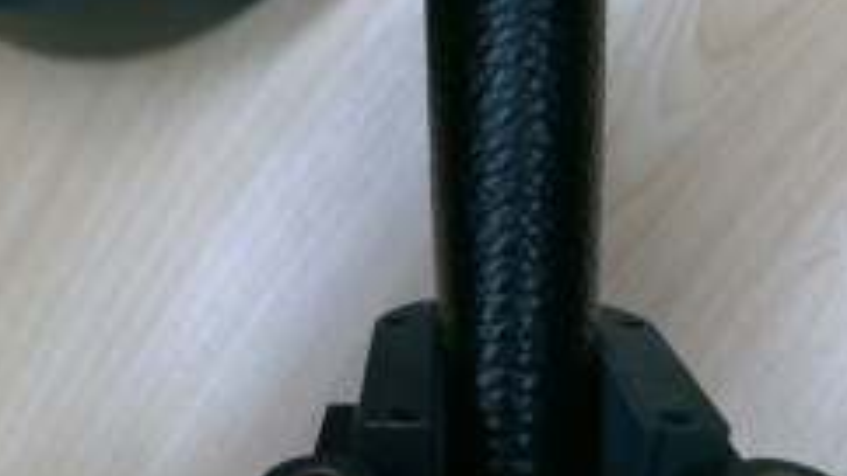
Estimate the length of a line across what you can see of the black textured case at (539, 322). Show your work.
True size ≈ 1.8 cm
Endpoints: (442, 322), (596, 322)
Size in pixels = 596 − 442 = 154 px
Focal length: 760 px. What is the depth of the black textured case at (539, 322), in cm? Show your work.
Depth = focal length × true size ÷ size in pixels = 760 × 1.8 ÷ 154 = 8.9 cm
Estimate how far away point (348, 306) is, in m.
0.183
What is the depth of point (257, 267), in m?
0.188
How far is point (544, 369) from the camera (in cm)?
8.8
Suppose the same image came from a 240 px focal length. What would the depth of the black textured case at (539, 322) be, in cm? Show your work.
Depth = focal length × true size ÷ size in pixels = 240 × 1.8 ÷ 154 = 2.8 cm
